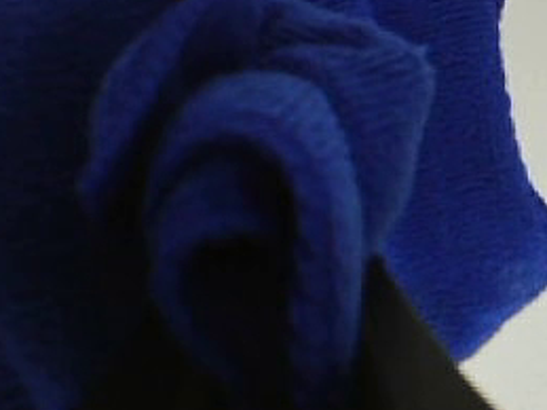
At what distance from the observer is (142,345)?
9.8 cm

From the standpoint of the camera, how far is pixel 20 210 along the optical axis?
0.130 metres

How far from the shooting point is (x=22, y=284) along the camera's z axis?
13.3cm

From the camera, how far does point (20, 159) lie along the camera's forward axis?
0.424ft

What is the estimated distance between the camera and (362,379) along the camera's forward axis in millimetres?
95

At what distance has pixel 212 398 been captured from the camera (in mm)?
93

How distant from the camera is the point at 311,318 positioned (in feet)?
0.311
